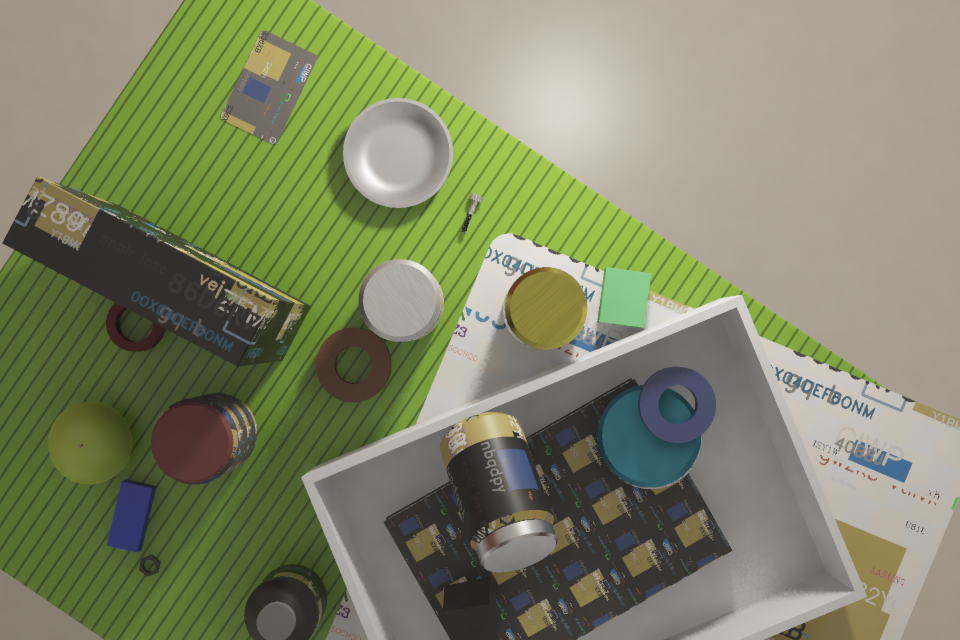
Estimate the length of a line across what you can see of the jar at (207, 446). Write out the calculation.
True size ≈ 6.7 cm
Edges: (184, 399), (222, 475)
Size in pixels = √((222 − 184)² + (475 − 399)²) = 85 px
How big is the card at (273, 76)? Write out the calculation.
True size ≈ 8.5 cm
Edges: (248, 131), (290, 42)
Size in pixels = √((290 − 248)² + (131 − 42)²) = 98 px
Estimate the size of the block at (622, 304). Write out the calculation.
True size ≈ 4.6 cm
Edges: (620, 324), (627, 270)
Size in pixels = √((627 − 620)² + (324 − 270)²) = 54 px
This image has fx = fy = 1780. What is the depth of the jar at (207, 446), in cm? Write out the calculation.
Depth = focal length × true size ÷ size in pixels = 1780 × 6.7 ÷ 85 = 140.3 cm
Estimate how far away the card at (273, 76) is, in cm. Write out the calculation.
Depth = focal length × true size ÷ size in pixels = 1780 × 8.5 ÷ 98 = 154.4 cm
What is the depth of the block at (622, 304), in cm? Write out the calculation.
Depth = focal length × true size ÷ size in pixels = 1780 × 4.6 ÷ 54 = 151.6 cm
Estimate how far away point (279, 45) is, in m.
1.542
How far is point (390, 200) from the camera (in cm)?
152.9
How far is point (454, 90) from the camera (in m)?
2.187
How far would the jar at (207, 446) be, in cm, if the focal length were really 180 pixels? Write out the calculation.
Depth = focal length × true size ÷ size in pixels = 180 × 6.7 ÷ 85 = 14.2 cm
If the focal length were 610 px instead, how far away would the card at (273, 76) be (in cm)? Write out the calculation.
Depth = focal length × true size ÷ size in pixels = 610 × 8.5 ÷ 98 = 52.9 cm
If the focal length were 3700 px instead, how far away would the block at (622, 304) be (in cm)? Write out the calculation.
Depth = focal length × true size ÷ size in pixels = 3700 × 4.6 ÷ 54 = 315.2 cm
